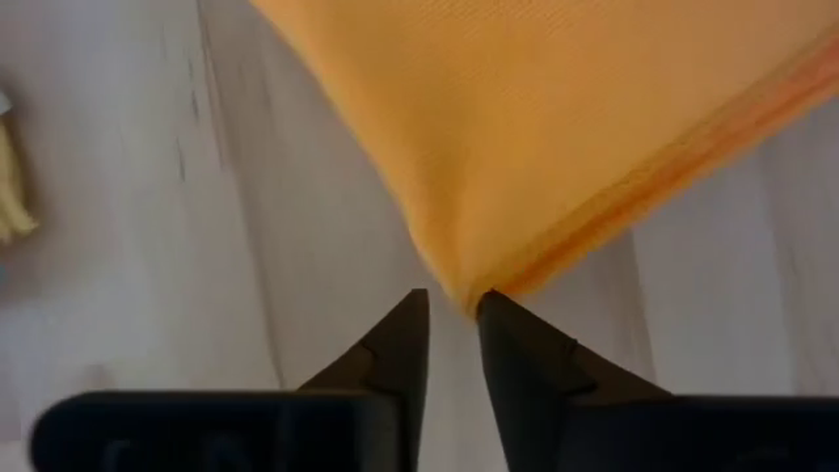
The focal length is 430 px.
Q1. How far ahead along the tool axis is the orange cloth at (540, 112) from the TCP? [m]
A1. ~0.054 metres

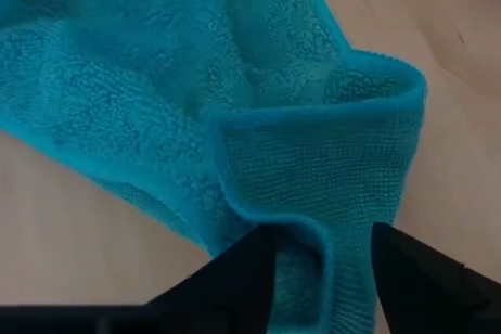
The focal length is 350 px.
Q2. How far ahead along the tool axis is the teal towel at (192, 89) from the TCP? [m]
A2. ~0.048 metres

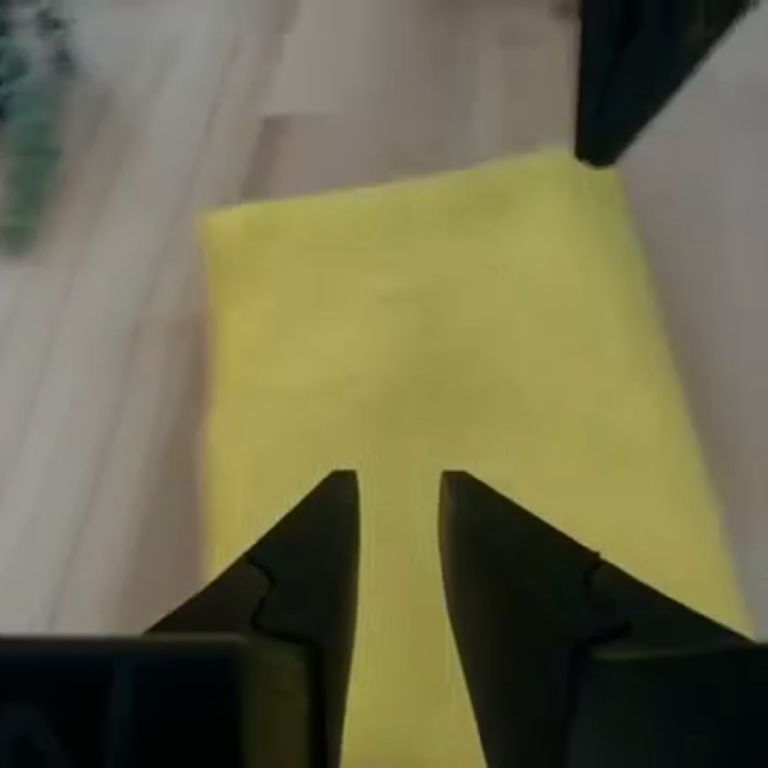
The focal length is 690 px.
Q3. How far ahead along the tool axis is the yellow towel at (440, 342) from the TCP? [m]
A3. ~0.130 metres

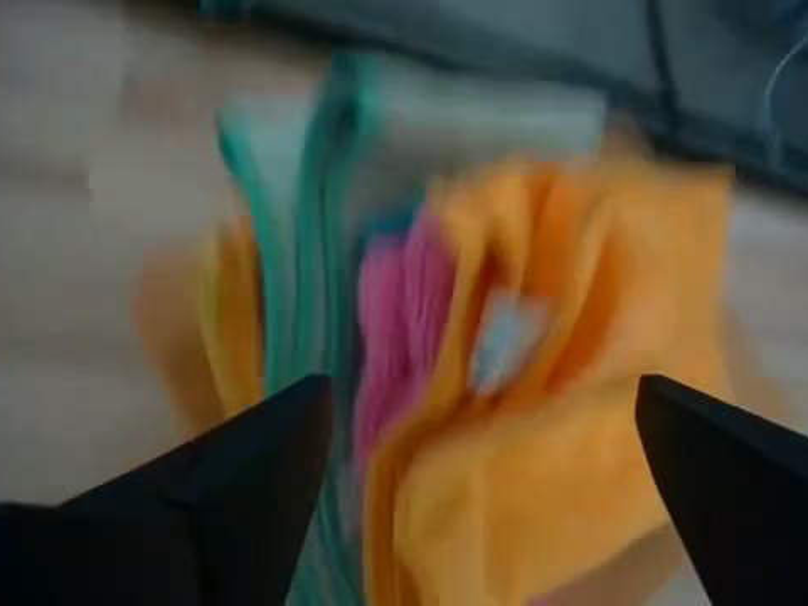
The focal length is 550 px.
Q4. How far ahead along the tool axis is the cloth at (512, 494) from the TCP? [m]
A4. ~0.051 metres

